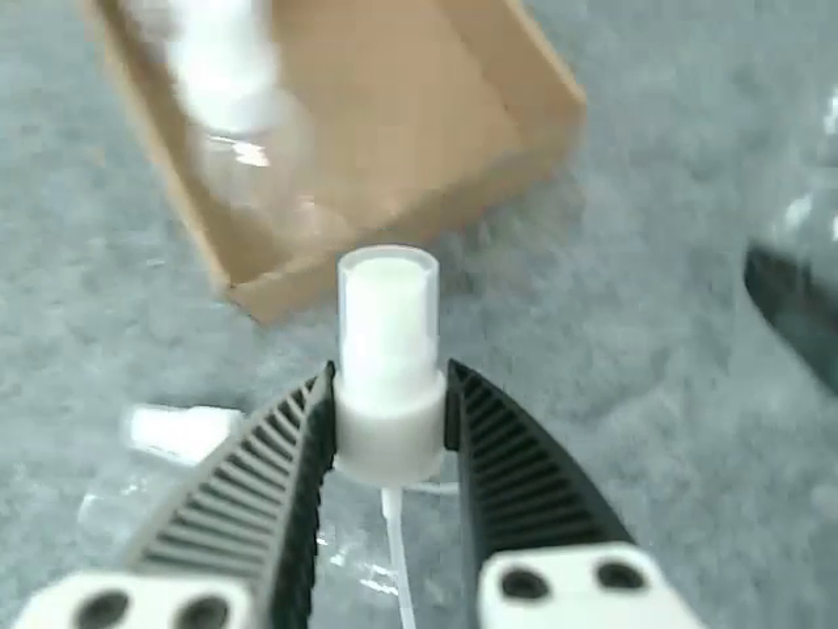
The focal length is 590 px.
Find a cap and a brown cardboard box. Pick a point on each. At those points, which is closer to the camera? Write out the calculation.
Cap: at (388, 383), depth ≈ 11.6 cm
Brown cardboard box: at (447, 105), depth ≈ 31.9 cm
Comparison: 11.6 < 31.9
Closer: cap
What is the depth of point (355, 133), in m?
0.32
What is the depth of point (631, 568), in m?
0.08
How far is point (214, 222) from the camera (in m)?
0.29
